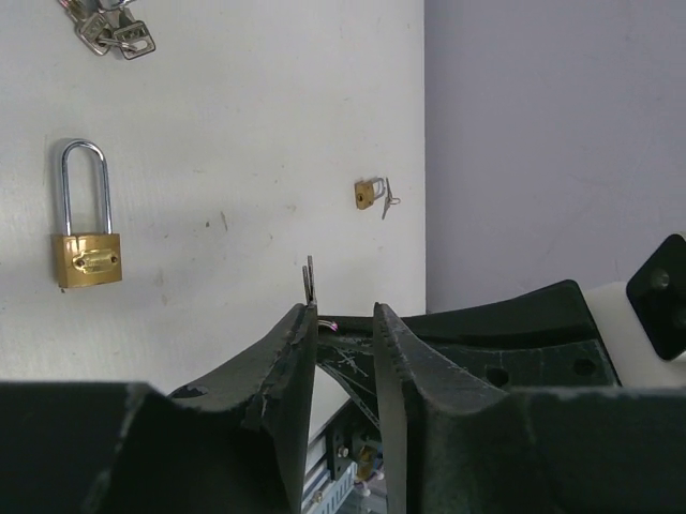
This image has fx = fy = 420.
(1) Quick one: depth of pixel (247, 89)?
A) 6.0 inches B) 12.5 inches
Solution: B)
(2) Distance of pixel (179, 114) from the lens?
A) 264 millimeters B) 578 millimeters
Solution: A)
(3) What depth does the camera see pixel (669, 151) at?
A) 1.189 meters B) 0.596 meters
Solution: B)
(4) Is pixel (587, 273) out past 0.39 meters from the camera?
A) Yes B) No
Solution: A)
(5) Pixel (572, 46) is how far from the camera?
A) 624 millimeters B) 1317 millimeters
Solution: A)
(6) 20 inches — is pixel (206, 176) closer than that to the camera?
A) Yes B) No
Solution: A)
